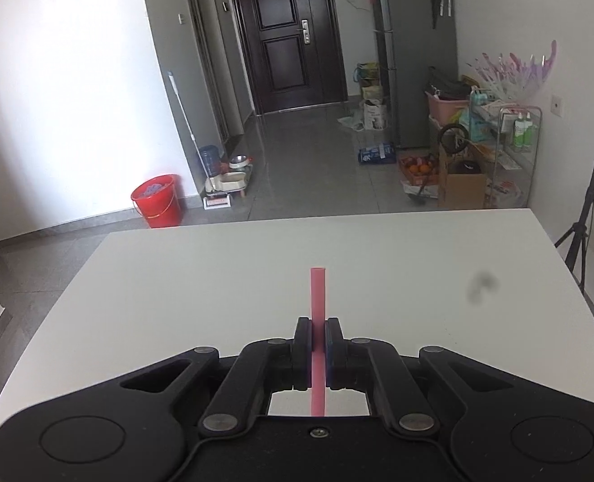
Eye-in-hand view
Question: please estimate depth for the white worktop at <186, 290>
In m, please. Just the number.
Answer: 0.292

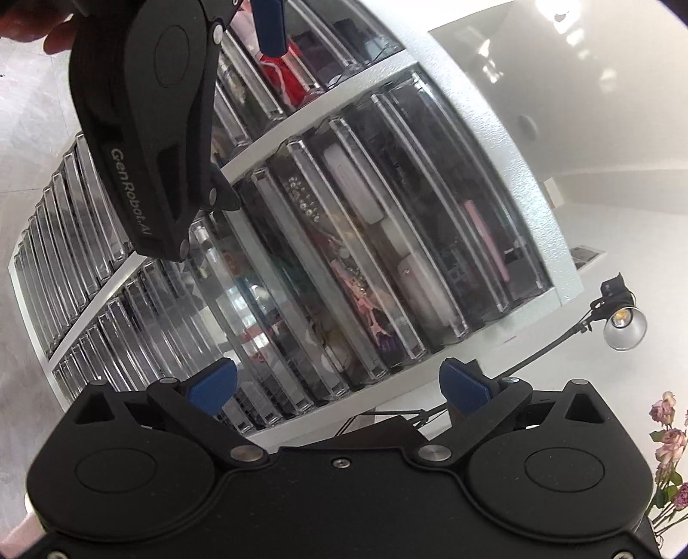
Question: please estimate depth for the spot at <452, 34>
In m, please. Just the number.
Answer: 1.983

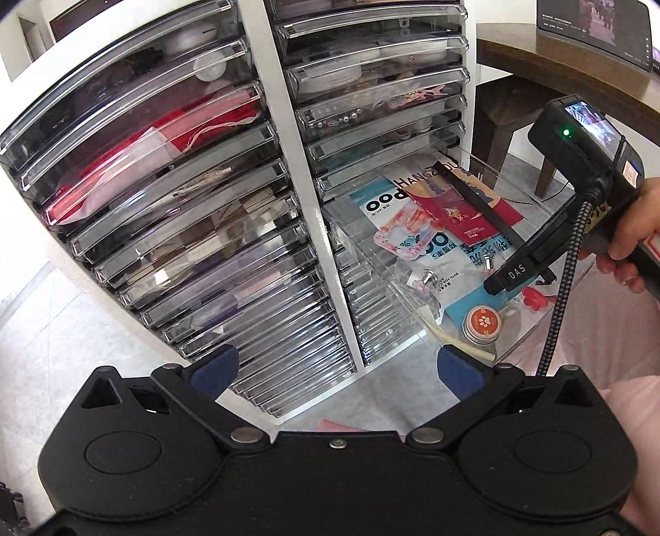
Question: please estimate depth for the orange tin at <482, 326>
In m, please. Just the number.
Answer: 0.263

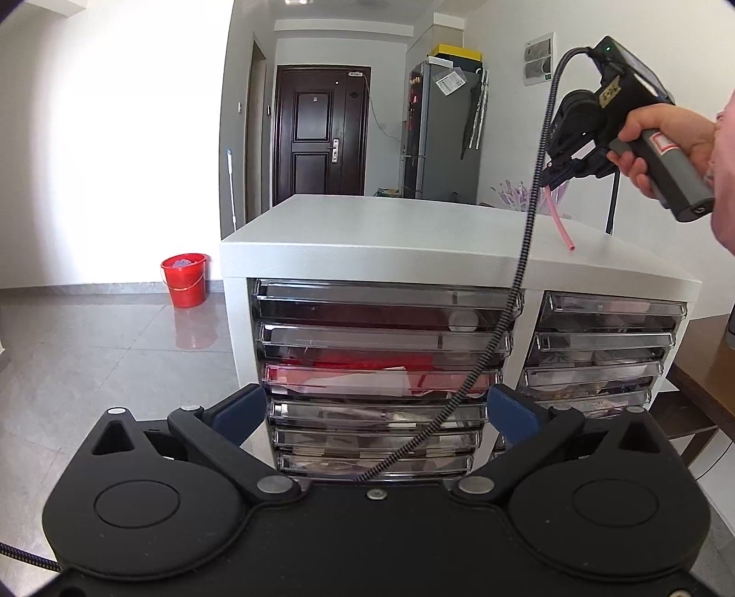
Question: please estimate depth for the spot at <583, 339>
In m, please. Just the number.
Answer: 0.308

